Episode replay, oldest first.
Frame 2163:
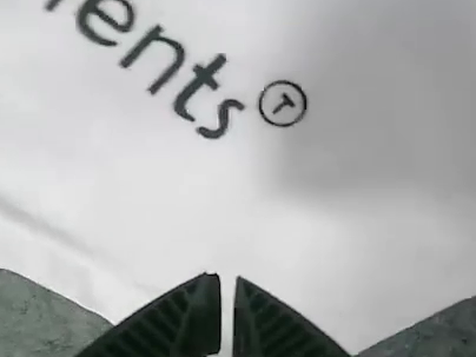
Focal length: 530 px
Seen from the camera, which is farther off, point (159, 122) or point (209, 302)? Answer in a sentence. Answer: Point (159, 122) is further away.
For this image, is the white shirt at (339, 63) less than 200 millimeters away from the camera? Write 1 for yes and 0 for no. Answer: 1
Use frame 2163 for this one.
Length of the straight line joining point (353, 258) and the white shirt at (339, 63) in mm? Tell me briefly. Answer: Estimated: 67 millimeters.
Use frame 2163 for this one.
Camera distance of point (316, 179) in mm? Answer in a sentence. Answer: It's about 160 millimeters away.
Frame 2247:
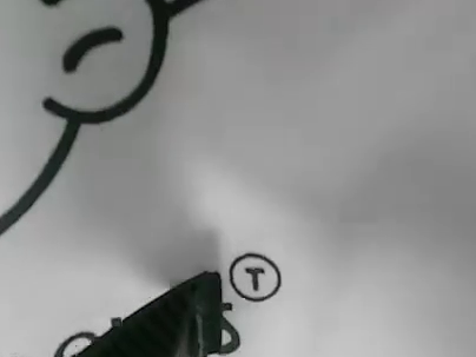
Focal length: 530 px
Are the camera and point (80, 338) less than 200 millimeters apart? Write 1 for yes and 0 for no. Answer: 1
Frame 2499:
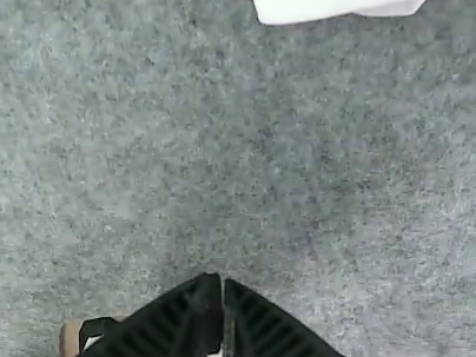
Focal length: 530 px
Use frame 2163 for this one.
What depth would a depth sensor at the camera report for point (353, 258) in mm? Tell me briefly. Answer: 175 millimeters or so.
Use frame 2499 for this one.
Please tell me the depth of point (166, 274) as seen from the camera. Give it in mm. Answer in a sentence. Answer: It's about 218 millimeters away.
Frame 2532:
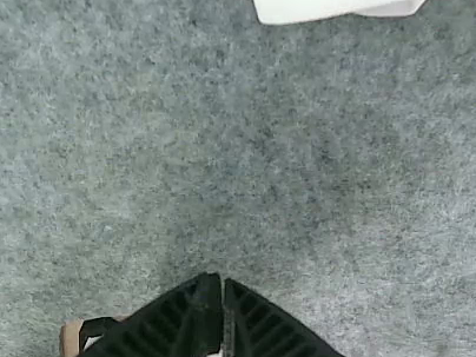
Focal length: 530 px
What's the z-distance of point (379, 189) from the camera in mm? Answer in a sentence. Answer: It's roughly 191 millimeters from the lens.
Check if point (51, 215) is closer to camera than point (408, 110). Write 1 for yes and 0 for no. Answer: 0
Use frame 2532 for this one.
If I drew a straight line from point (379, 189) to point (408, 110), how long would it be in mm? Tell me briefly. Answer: Approximately 31 millimeters.
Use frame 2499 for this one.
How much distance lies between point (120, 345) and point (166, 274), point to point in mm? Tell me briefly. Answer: Roughly 117 millimeters in a straight line.
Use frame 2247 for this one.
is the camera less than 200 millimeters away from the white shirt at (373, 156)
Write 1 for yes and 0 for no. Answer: 1
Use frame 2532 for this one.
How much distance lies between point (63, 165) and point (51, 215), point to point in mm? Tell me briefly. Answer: roughly 24 millimeters
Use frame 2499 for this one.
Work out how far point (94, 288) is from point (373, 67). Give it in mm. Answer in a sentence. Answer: That's roughly 145 millimeters.
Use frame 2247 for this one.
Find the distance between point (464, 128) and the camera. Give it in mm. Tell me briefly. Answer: Depth: 125 millimeters.
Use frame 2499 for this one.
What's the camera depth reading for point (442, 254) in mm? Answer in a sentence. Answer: I'd estimate 201 millimeters.
